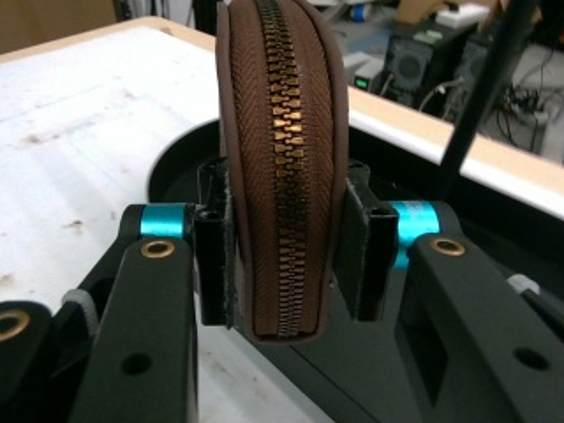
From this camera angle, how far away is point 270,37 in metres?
0.090

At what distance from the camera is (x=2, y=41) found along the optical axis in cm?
139.4

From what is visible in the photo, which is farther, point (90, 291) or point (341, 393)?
point (341, 393)

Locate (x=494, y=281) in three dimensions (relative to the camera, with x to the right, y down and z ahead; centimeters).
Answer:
(3.6, 1.2, 6.8)

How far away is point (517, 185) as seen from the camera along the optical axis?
30.0cm

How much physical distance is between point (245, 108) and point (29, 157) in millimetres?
268

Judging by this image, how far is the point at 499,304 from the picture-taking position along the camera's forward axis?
0.063m

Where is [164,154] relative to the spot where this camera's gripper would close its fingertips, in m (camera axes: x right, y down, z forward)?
(-0.075, -0.043, 0.129)

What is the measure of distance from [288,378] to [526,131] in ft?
5.615

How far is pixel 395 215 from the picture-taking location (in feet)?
0.280

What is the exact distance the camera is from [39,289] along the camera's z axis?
0.195 m

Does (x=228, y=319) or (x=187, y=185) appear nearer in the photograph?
(x=228, y=319)

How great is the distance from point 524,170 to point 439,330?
30.4 centimetres

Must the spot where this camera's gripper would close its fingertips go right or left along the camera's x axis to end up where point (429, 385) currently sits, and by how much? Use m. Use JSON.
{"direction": "right", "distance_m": 0.028}

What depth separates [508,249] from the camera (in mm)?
232

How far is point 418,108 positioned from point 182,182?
1370 mm

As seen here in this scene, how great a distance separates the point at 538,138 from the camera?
1507mm

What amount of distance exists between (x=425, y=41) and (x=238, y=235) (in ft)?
4.677

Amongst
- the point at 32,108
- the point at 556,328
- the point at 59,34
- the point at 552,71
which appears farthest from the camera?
the point at 552,71

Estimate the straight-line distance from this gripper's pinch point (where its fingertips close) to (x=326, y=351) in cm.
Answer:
9.3

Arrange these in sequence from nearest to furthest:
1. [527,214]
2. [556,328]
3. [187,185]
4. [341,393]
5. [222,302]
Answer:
[556,328], [222,302], [341,393], [527,214], [187,185]

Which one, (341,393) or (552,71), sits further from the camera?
(552,71)

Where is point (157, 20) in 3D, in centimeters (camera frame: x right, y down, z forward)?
(-17.8, -27.4, 53.2)

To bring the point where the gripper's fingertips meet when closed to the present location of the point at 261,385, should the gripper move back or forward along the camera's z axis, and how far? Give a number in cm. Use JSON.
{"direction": "forward", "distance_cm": 5.5}

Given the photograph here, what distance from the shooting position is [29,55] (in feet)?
1.460

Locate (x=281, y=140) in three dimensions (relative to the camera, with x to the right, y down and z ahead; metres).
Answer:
(0.000, -0.016, 0.089)

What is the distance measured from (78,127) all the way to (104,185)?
0.091 metres
